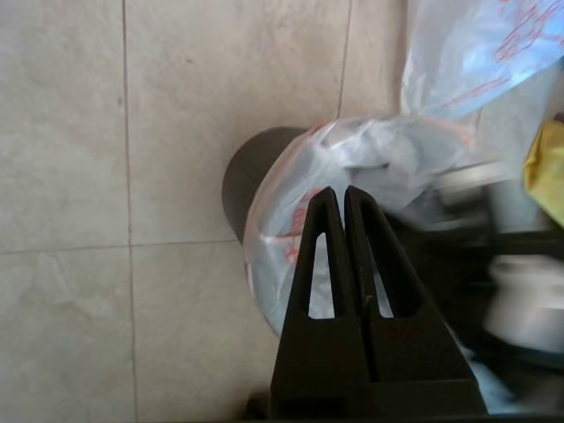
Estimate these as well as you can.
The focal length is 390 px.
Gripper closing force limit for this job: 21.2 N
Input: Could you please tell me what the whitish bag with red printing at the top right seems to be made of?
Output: It seems to be made of thin plastic.
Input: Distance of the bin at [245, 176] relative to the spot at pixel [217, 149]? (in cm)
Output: 9.0 centimetres
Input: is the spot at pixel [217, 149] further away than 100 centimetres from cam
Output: no
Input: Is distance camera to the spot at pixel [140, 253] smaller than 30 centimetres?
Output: no
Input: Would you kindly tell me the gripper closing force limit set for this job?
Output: The gripper closing force limit is 21.2 N.
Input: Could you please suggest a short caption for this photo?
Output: Gripper above a bag-lined bin
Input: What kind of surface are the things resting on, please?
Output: A beige tiled floor
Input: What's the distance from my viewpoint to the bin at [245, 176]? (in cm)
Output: 49.9 centimetres
